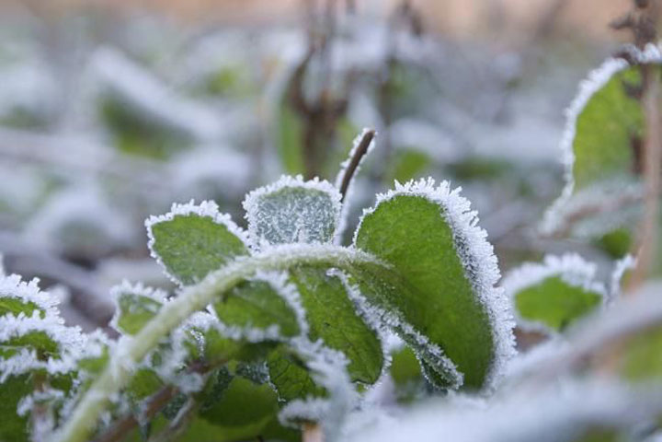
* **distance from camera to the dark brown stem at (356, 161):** 15 cm
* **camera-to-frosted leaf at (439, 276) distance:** 14 cm
